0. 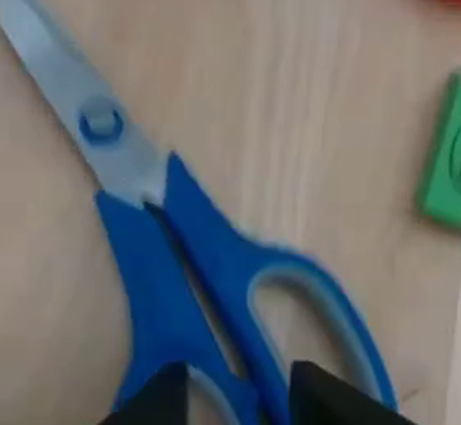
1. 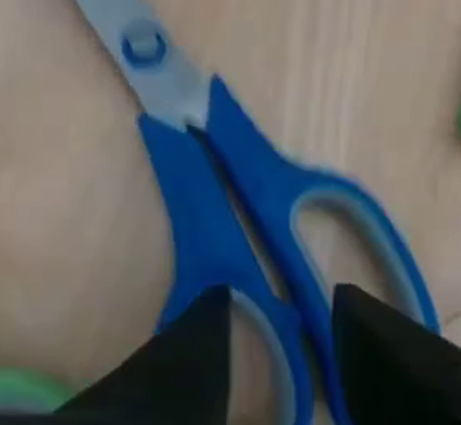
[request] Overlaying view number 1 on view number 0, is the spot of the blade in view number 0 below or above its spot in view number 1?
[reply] below
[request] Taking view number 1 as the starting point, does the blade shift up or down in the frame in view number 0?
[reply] down
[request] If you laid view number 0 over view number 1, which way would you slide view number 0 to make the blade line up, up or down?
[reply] up
